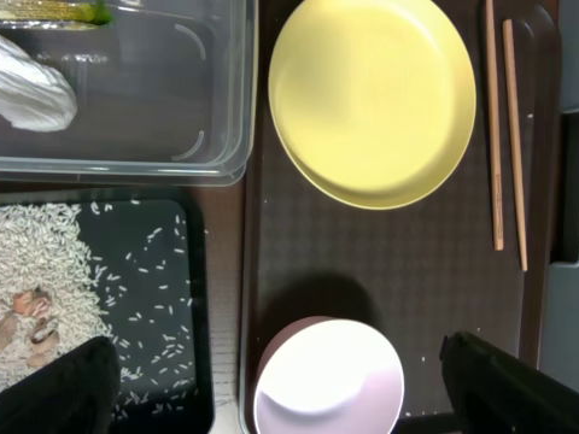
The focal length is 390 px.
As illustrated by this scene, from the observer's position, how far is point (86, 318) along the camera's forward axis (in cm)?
27.9

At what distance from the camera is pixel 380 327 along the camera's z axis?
35.2 centimetres

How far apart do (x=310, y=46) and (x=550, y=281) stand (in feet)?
1.082

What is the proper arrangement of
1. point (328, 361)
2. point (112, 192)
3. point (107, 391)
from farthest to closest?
point (328, 361), point (112, 192), point (107, 391)

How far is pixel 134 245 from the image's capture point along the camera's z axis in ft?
0.942

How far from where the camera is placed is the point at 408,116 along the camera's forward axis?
0.347 m

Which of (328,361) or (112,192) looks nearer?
(112,192)

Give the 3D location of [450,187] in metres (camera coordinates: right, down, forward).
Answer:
(0.148, -0.027, 0.365)

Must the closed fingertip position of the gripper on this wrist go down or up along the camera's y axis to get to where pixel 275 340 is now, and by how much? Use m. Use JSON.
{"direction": "down", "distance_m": 0.066}

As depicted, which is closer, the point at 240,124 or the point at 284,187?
the point at 240,124

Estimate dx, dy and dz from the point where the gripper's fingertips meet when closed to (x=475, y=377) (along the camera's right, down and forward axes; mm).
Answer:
(41, -2, -17)

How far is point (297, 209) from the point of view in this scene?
0.323 m

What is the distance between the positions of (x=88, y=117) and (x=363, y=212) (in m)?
0.227

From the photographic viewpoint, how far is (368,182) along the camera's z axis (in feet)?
1.113

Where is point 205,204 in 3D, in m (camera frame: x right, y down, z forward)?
(-0.065, -0.010, 0.301)

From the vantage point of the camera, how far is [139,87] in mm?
280

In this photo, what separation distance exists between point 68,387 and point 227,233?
232 millimetres

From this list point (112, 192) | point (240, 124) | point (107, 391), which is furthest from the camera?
point (112, 192)

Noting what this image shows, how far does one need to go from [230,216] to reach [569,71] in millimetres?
357

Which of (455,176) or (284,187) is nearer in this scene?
(284,187)

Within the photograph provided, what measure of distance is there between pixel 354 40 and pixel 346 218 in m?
0.150

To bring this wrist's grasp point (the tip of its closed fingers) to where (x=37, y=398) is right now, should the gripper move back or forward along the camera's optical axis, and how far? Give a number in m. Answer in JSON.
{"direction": "back", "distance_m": 0.026}

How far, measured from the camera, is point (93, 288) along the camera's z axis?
0.918 feet

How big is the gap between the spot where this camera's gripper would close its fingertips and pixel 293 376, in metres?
0.246

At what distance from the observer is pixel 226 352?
1.024ft

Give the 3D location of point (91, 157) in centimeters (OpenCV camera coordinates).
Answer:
(-14.1, -4.2, 27.2)

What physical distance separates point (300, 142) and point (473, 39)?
7.72 inches
